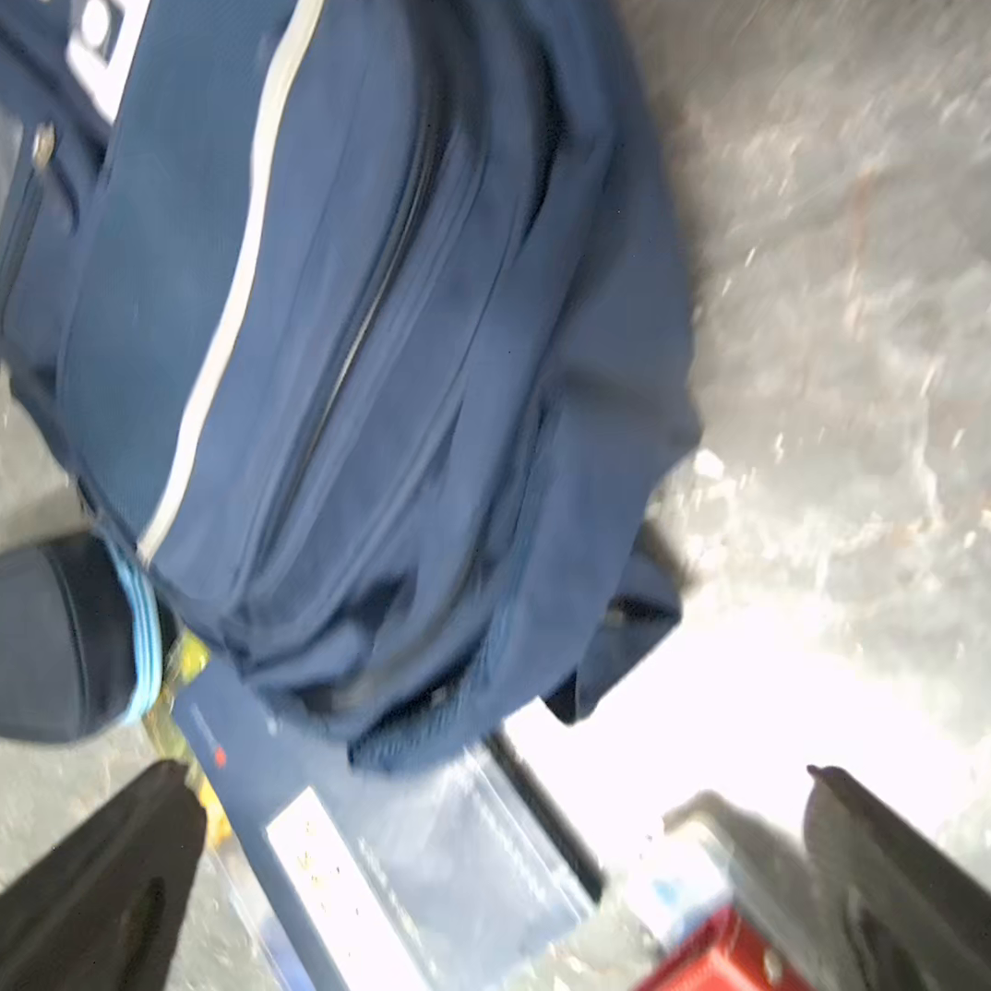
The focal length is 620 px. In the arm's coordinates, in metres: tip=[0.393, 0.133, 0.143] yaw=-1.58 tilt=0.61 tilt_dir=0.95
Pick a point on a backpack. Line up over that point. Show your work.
Backpack: at (270, 170)
Spot straight below the gripper: (711, 554)
Error right in the picture ~ -0.118 m
Error up in the picture ~ 0.112 m
Picture right, in the arm's axes = (cos(yaw), sin(yaw)) = (cos(-1.58), sin(-1.58)) = (-0.009, -1.000)
Picture up, in the arm's axes = (-sin(yaw), cos(yaw)) = (1.000, -0.009)
Move = error right * picture right + error up * picture up = -0.118 * (-0.009, -1.000) + 0.112 * (1.000, -0.009) = (0.113, 0.117) m
New position = tip + move = (0.393, 0.133) + (0.113, 0.117) = (0.506, 0.250) m
Distance to move = sqrt(0.113**2 + 0.117**2) = 0.163 m
Already lined up (within 0.02 m)? 0.163 >= 0.02, so no
